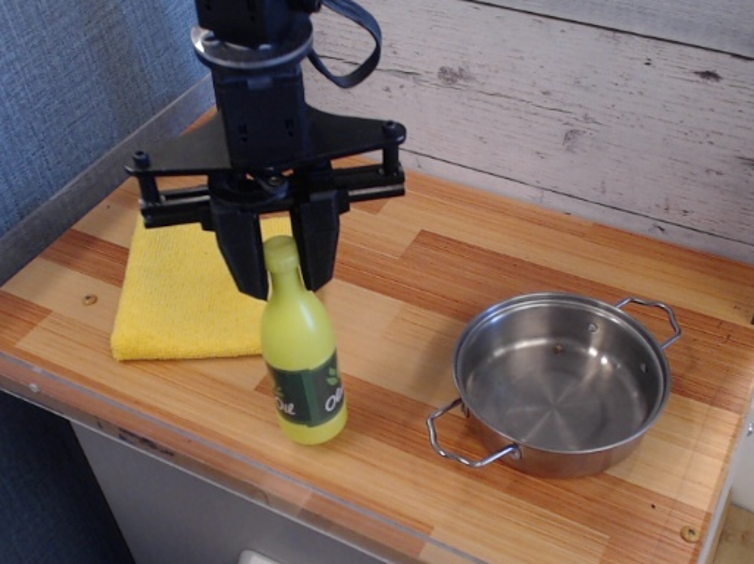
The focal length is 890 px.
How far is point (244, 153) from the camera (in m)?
0.314
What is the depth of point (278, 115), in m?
0.306
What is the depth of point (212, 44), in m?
0.288
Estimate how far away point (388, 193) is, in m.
0.348
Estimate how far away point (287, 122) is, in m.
0.309
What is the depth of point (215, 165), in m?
0.318
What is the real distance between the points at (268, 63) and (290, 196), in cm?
6.6
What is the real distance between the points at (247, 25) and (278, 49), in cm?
1.2
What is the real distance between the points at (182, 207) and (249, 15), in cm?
8.4
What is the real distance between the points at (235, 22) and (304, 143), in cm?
5.1
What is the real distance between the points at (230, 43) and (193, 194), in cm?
6.8
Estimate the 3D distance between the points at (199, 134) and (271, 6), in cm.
7.3
